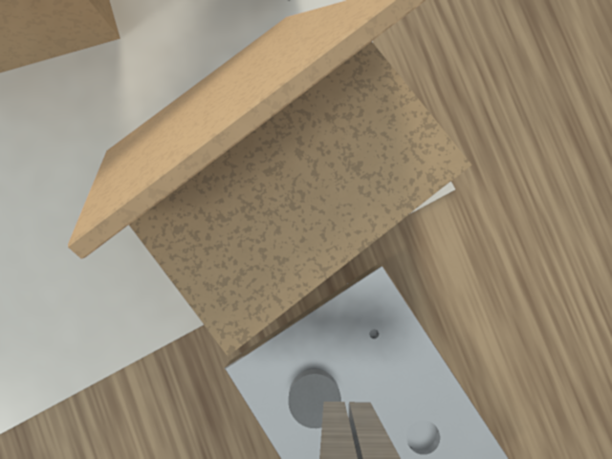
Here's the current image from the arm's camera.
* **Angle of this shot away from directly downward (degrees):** 4
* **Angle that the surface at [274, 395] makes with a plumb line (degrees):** 90
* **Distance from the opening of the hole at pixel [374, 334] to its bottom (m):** 0.006
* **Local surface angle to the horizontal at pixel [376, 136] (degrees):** 0
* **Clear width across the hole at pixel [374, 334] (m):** 0.004
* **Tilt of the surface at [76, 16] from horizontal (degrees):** 90
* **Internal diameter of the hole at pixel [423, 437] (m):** 0.014
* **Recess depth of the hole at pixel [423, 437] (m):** 0.005
